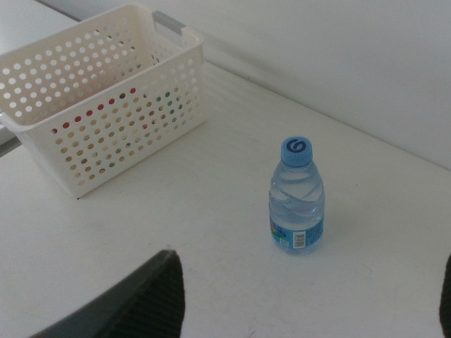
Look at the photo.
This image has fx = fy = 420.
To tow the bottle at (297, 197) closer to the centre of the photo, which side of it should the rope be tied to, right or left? Left
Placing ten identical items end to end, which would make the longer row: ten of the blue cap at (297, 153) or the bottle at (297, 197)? The bottle
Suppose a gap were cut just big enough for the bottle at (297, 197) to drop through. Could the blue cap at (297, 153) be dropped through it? Yes
